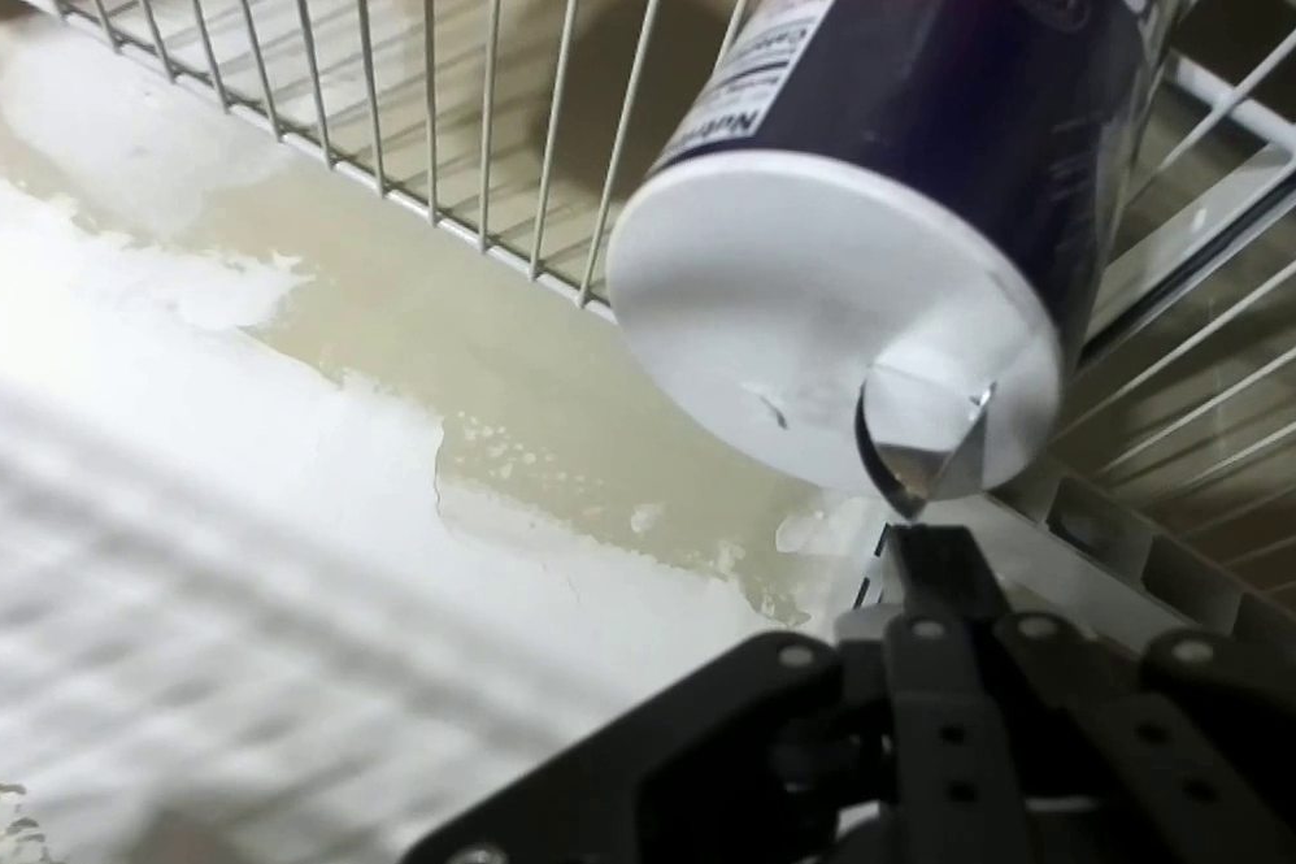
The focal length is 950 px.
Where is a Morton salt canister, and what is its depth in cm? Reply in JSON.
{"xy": [868, 218], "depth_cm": 13.9}
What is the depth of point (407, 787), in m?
0.378
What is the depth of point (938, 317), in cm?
14.9
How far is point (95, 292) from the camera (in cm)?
41.3
